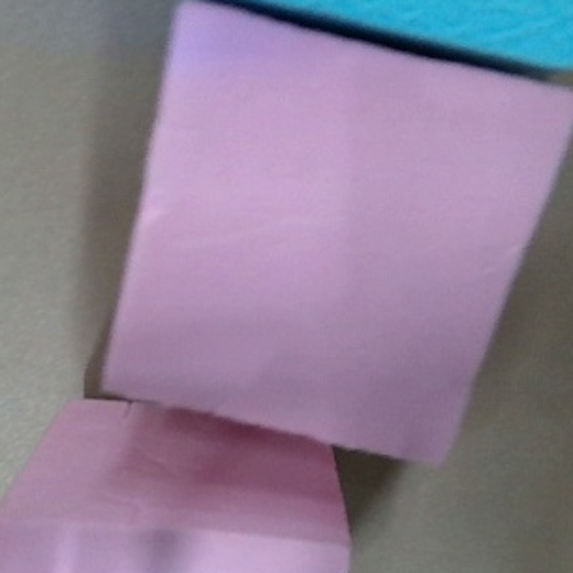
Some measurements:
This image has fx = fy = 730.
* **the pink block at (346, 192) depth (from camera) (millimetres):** 108
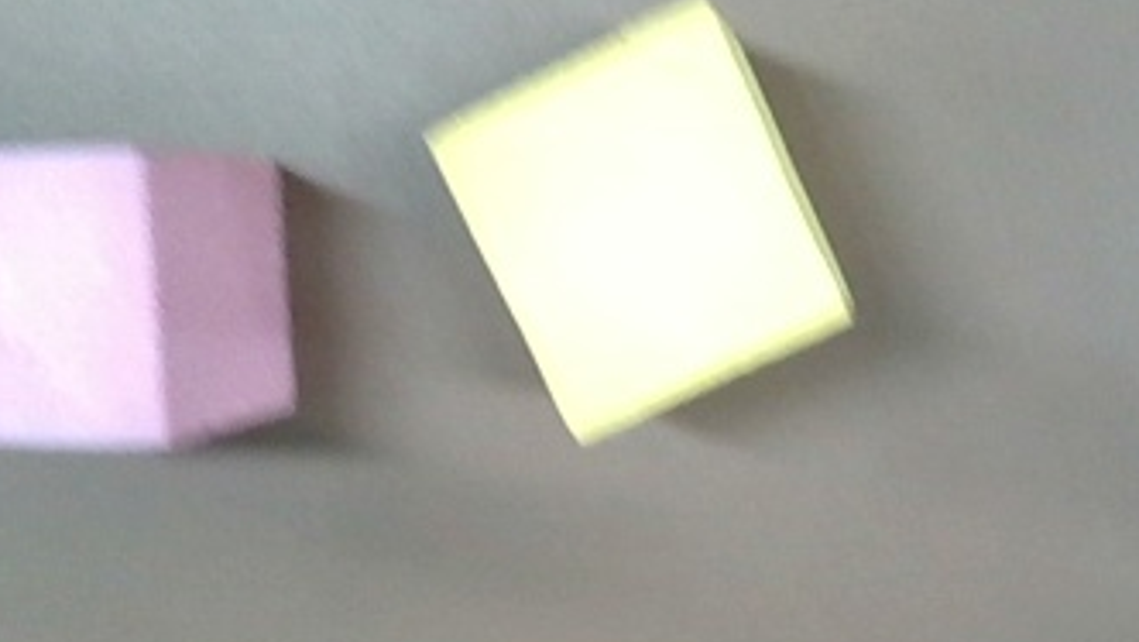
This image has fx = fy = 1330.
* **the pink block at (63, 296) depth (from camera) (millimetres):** 266
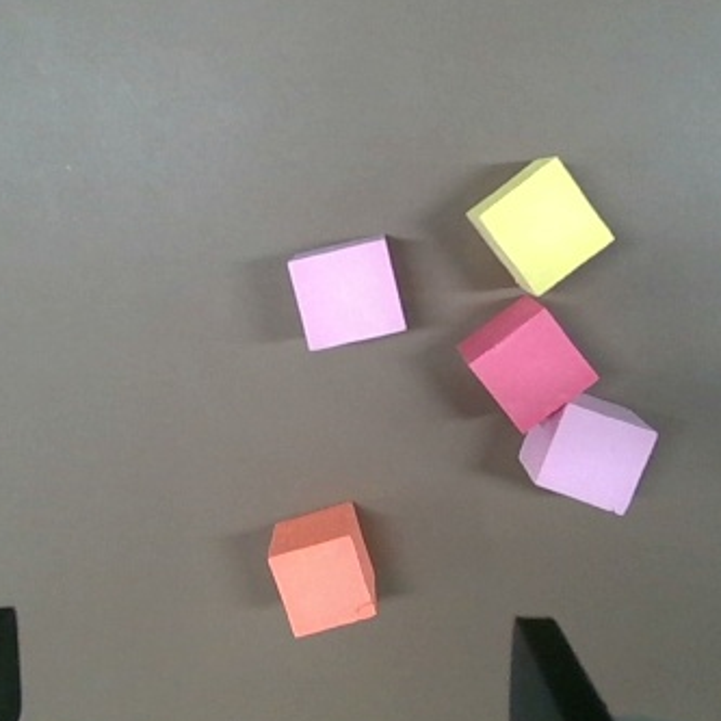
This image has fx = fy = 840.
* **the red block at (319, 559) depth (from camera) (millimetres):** 567
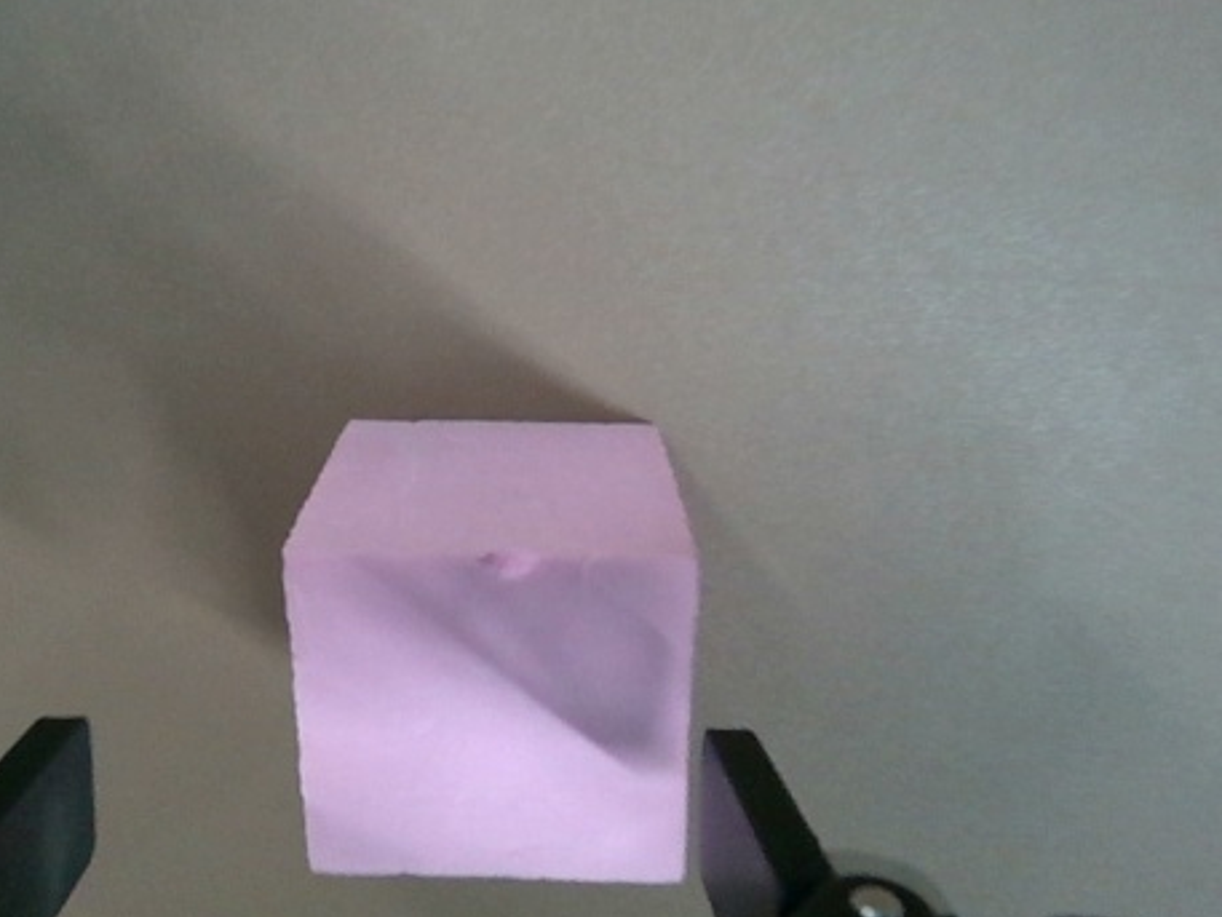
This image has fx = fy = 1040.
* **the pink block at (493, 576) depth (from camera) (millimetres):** 145
